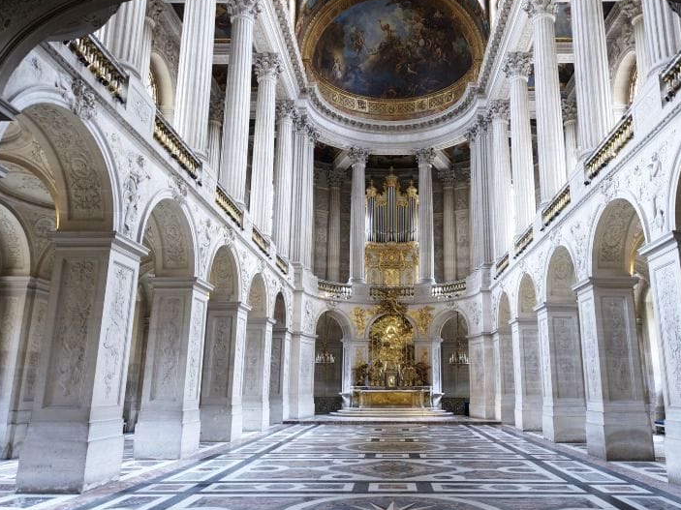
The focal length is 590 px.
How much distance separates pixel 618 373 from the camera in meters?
11.1

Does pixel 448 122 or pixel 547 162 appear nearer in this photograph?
pixel 547 162

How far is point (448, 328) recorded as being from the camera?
29.8 m

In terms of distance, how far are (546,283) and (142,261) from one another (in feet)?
38.8

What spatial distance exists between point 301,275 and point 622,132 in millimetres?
15563

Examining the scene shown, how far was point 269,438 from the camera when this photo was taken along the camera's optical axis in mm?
15339

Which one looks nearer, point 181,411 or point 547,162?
point 181,411

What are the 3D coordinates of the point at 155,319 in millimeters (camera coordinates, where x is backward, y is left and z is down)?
(-12254, 3705, 1300)

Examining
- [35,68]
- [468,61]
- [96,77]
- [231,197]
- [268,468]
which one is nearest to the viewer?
[35,68]

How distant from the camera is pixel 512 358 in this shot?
2029 cm

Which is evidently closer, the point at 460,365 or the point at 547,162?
the point at 547,162

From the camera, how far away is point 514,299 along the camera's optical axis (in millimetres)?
18477

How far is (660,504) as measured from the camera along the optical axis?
22.2 ft

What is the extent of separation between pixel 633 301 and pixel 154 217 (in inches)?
381

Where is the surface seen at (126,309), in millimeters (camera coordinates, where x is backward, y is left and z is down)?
(-9661, 3371, 852)

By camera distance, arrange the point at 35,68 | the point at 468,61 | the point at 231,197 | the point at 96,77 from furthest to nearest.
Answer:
the point at 468,61, the point at 231,197, the point at 96,77, the point at 35,68

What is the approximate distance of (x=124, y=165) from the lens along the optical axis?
9367 millimetres

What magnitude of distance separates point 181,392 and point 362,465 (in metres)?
3.88

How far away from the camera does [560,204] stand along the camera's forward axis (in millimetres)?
14172

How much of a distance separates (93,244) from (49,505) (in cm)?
358

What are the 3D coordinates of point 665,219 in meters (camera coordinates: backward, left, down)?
(-8.44, -4.83, -0.53)

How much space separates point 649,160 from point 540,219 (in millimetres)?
7052

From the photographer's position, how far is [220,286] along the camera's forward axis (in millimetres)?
15229
